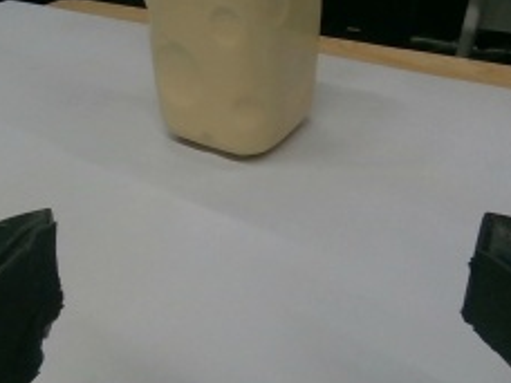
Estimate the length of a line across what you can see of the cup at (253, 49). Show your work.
True size ≈ 9.8 cm
Edges: (153, 49), (317, 49)
Size in the image = 317 - 153 = 164 px
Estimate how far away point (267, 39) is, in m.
0.249
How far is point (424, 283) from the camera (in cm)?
21.2
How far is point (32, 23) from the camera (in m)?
0.547
